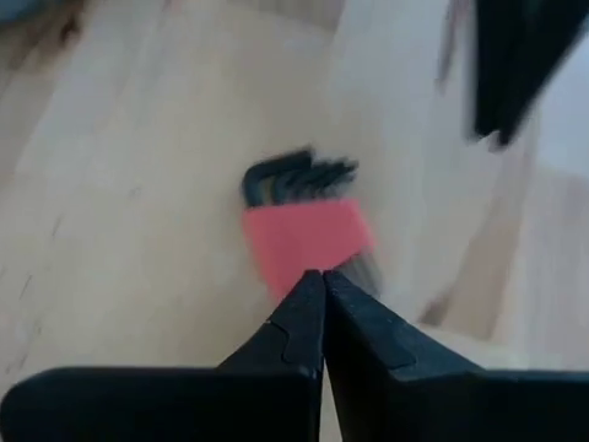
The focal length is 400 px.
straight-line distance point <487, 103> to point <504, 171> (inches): 2.2
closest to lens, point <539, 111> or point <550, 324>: point <550, 324>
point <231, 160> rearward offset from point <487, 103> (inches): 1.0
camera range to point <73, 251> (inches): 4.5
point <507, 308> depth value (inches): 5.4
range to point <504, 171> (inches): 6.1
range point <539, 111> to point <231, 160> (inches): 5.1
